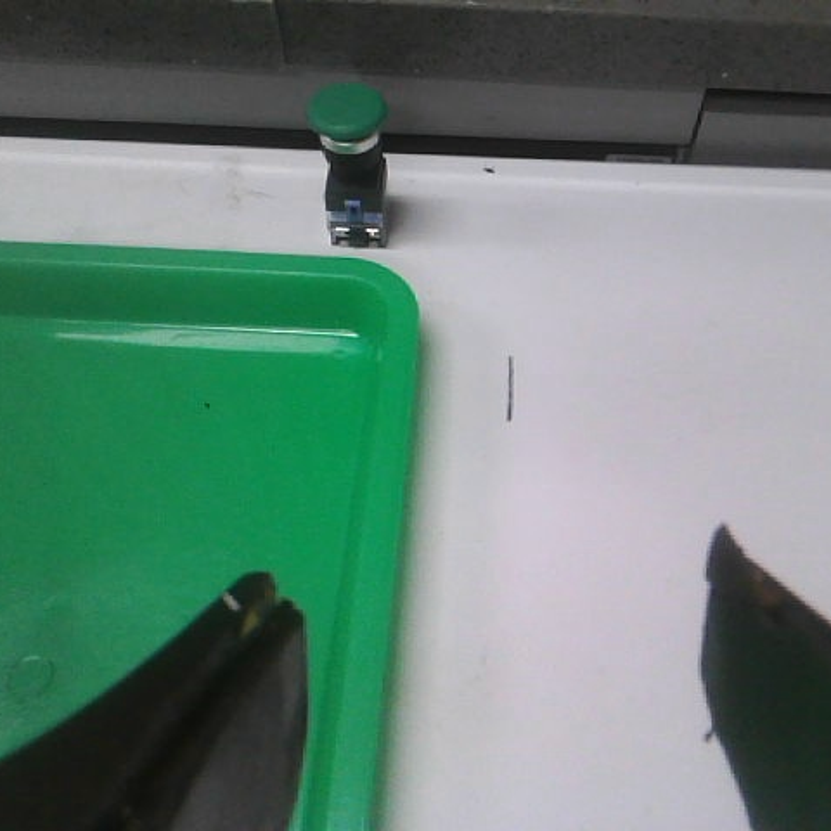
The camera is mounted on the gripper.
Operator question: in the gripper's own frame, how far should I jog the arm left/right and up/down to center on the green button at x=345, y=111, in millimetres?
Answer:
68 to the left, 55 up
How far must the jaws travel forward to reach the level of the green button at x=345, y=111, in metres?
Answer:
0.319
